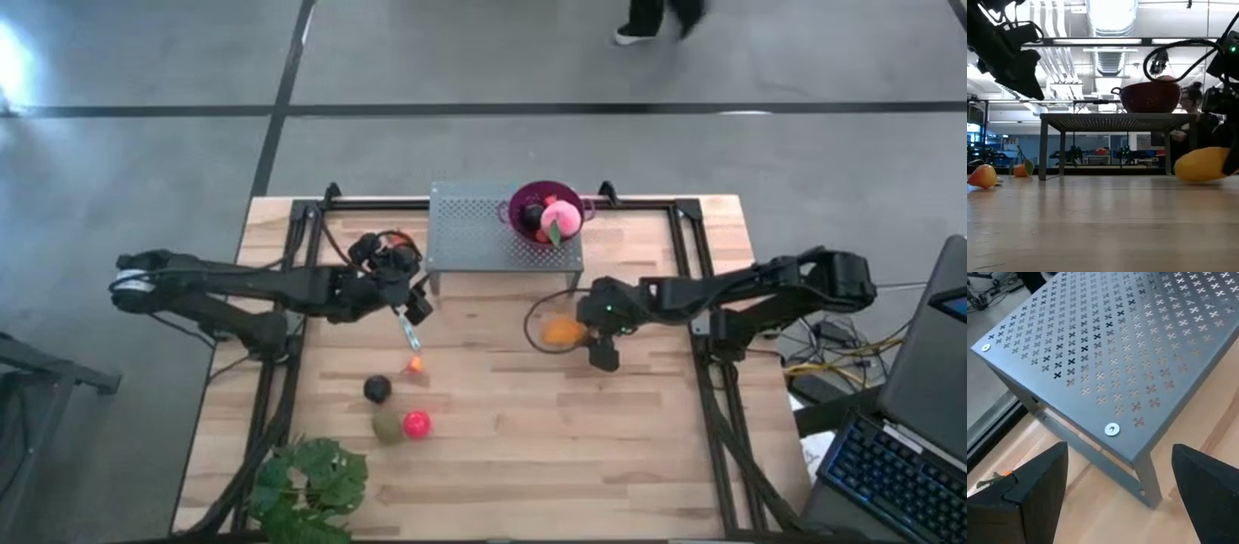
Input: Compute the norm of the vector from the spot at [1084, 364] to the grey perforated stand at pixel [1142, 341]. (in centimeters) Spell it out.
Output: five centimetres
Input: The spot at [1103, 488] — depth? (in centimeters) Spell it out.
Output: twenty-seven centimetres
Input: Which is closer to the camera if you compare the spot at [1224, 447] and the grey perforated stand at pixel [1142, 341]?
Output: the grey perforated stand at pixel [1142, 341]
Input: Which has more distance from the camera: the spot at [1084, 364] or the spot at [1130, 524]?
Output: the spot at [1130, 524]
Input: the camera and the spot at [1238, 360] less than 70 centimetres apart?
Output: yes
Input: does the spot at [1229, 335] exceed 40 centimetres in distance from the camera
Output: no
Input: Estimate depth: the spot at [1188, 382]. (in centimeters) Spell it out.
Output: sixteen centimetres
